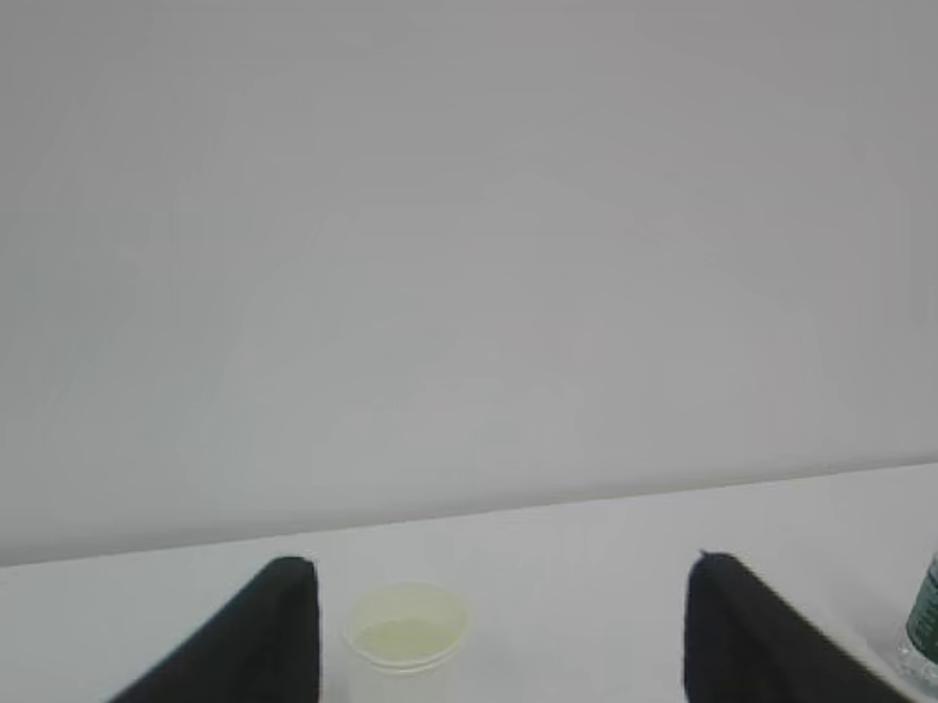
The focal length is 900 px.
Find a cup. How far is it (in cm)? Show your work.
Pixel: (404, 627)
Edge pixels: (349, 675), (451, 675)
Apparent span = 451 − 349 = 102 px
Real span ≈ 5.6 cm
Distance = focal length × real span ÷ apparent span = 900 × 5.6 ÷ 102 = 49.4 cm
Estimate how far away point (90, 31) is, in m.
0.563
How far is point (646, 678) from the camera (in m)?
0.602
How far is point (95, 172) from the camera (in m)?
0.600
